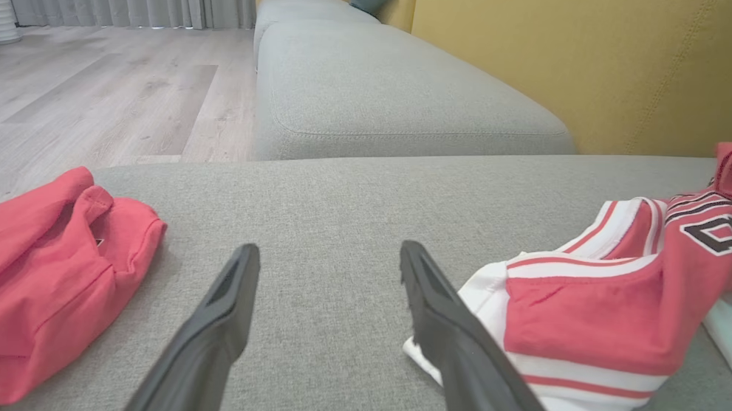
**Point (327,102) and the yellow backrest at (593,38): distance? Use inches. Answer in a sentence.**
Measured point to point, point (327,102) and the yellow backrest at (593,38) are 19.8 inches apart.

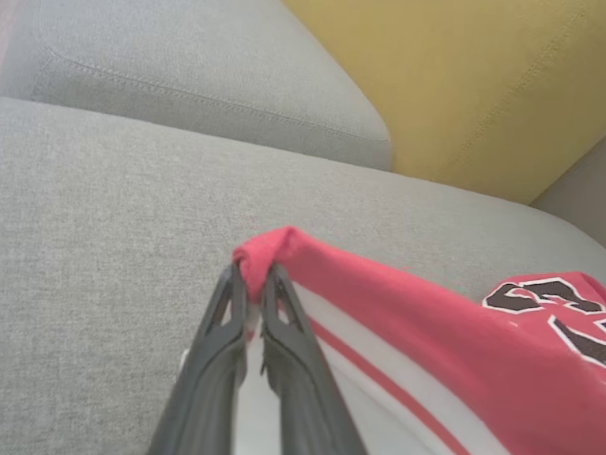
**Point (369,248) and point (404,153): distance? Use inches. Answer in a sentence.**
Measured point to point, point (369,248) and point (404,153) are 18.5 inches apart.

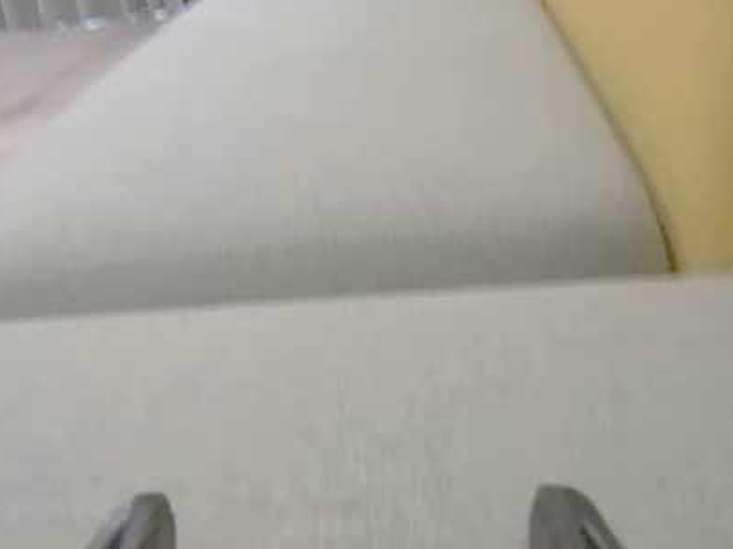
**Point (158,6) and point (728,337): distance? Use inches. Answer in a sentence.**
Measured point to point, point (158,6) and point (728,337) are 145.3 inches apart.

